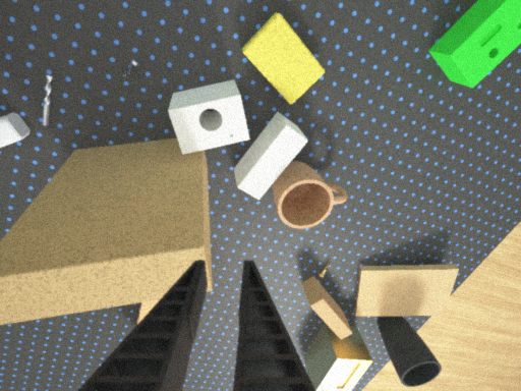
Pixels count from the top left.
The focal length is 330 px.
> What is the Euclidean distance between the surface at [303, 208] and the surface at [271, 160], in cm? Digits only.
11
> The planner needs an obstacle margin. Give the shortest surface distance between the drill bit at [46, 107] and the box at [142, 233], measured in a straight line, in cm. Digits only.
4
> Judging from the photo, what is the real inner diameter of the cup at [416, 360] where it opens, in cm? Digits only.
7
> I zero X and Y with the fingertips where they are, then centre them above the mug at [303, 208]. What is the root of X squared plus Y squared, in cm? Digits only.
17
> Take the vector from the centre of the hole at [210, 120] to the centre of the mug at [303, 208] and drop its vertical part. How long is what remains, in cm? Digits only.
17
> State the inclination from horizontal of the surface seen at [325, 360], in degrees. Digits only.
90
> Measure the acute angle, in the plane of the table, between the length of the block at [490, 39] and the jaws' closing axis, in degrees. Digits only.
48
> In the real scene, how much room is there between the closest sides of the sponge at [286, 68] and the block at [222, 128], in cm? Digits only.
3
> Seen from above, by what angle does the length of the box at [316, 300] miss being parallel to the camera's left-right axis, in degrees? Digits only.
57
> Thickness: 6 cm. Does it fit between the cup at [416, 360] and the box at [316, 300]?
yep
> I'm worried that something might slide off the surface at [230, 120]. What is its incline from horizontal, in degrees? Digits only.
0
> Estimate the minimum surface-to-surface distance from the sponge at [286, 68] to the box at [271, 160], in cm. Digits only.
2
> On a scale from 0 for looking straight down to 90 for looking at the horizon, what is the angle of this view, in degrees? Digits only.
32
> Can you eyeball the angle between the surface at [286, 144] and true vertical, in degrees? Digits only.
90
